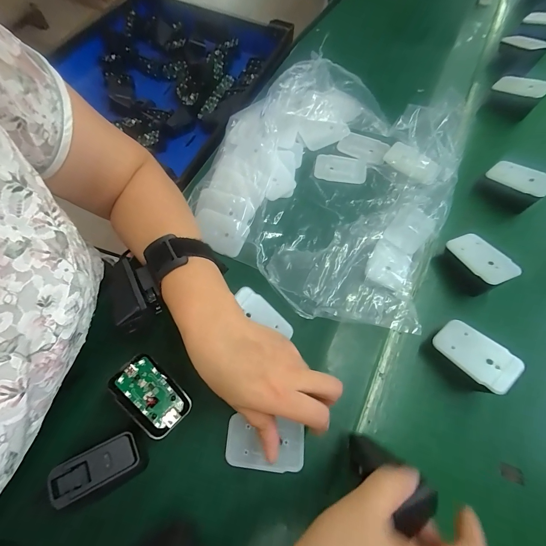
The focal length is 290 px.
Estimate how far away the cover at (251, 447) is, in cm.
26.0
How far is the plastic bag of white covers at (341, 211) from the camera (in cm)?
33.3
